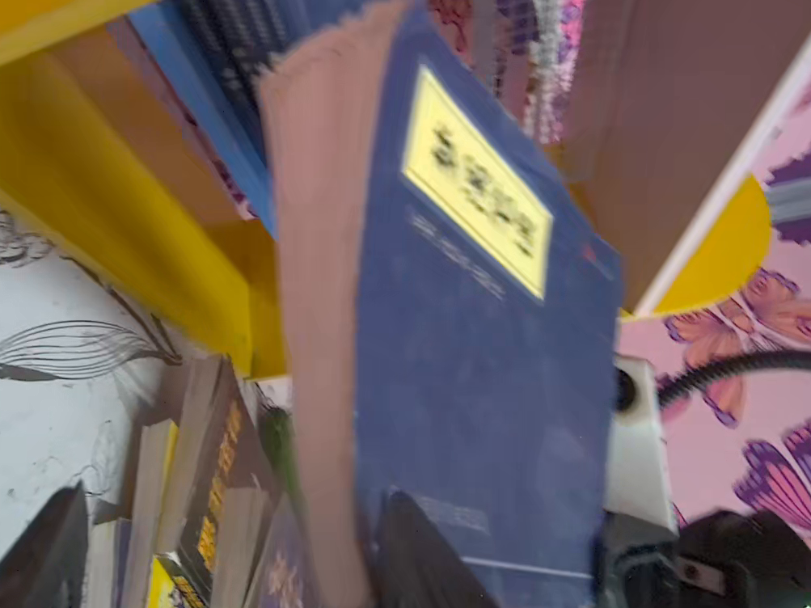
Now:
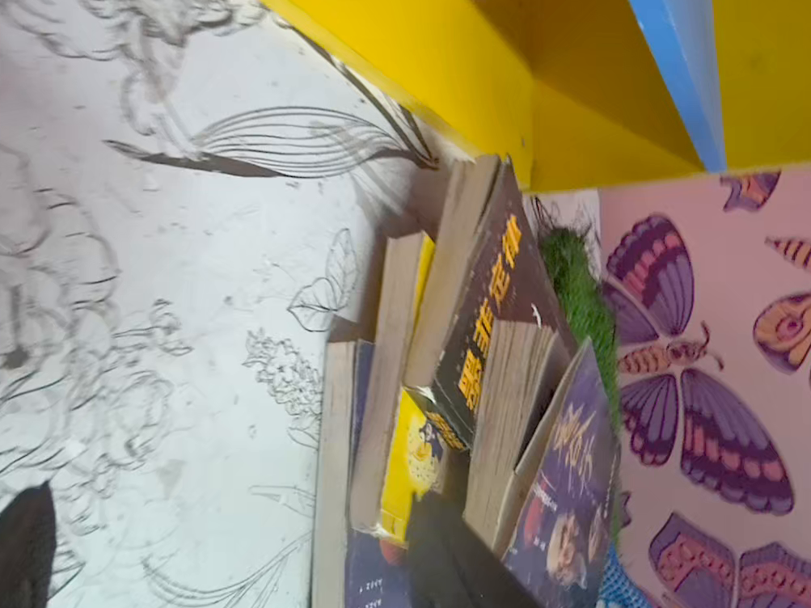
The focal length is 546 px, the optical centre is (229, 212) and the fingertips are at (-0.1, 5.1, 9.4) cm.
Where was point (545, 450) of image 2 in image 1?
[262, 594]
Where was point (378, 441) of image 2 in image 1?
out of view
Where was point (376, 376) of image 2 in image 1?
[133, 549]
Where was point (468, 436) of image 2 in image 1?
[206, 595]
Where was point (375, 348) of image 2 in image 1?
[132, 524]
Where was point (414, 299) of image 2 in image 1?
[163, 477]
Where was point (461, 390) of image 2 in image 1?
[200, 553]
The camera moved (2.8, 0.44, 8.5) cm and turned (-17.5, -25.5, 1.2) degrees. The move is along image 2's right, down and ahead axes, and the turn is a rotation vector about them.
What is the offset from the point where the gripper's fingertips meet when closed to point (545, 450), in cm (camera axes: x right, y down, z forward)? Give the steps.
Match in image 1: (262, 594)
Lens distortion: small, but non-square pixels can throw off triangulation
Depth ≈ 28.5 cm
Right of the camera ≈ 16.6 cm
Down from the camera ≈ 11.7 cm
From the fingertips = (right, down, depth) − fingertips = (16.6, 11.7, 28.5) − (-0.1, 5.1, 9.4) = (16.7, 6.6, 19.1) cm
Between the fingers? no
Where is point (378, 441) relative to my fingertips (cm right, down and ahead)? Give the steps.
Match in image 1: out of view, so can't triangulate
Depth ≈ 26.1 cm
Right of the camera ≈ 7.2 cm
Down from the camera ≈ 10.3 cm
From the fingertips = (right, down, depth) − fingertips = (7.2, 10.3, 26.1) − (-0.1, 5.1, 9.4) = (7.3, 5.2, 16.7) cm
Between the fingers? no
